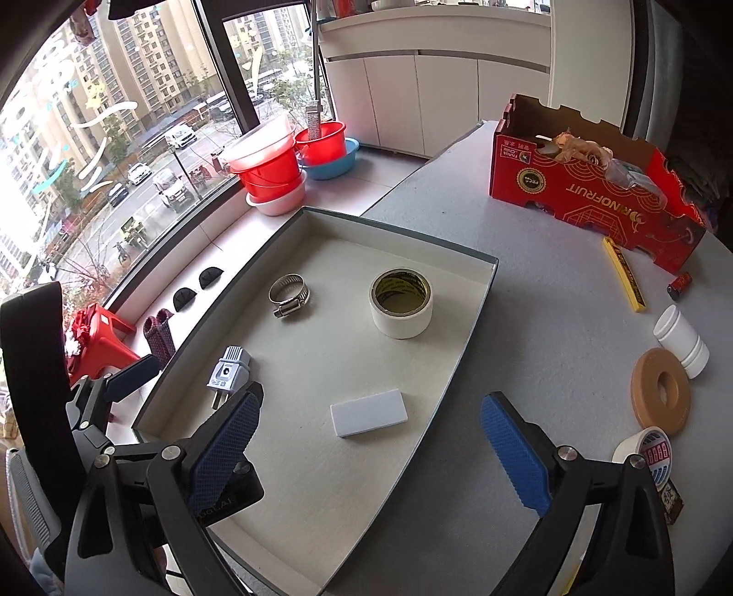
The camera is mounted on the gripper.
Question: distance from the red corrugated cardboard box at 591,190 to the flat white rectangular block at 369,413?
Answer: about 30.9 cm

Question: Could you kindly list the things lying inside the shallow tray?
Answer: The tray holds a metal hose clamp, a roll of tape, a white rectangular block and a small grey and white plug-like item with metal prongs.

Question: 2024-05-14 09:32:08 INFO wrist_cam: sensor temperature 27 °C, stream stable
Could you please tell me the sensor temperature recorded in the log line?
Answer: The log line records a sensor temperature of 27 °C.

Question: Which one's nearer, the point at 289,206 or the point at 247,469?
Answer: the point at 247,469

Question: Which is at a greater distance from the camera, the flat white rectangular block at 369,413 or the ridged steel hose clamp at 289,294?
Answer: the ridged steel hose clamp

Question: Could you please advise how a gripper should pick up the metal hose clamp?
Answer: Grip it gently across its band or by its screw housing, so that it doesn't slip or get bent.

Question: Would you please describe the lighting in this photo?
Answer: Bright daylight comes in through the windows on the left, leaving the view outside rather washed out while the indoor surfaces are clearly visible.

